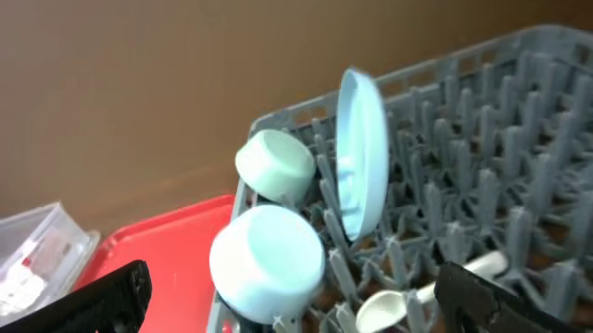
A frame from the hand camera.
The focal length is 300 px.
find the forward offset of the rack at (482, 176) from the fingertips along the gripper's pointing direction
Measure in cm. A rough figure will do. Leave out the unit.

19

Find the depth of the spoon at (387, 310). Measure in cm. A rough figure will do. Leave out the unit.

26

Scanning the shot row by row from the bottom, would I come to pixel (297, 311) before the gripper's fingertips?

yes

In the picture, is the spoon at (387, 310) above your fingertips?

no

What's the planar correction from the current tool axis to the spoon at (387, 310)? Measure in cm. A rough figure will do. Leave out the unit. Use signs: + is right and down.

8, 15

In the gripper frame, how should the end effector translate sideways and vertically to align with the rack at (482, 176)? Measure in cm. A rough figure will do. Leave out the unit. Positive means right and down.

18, 6

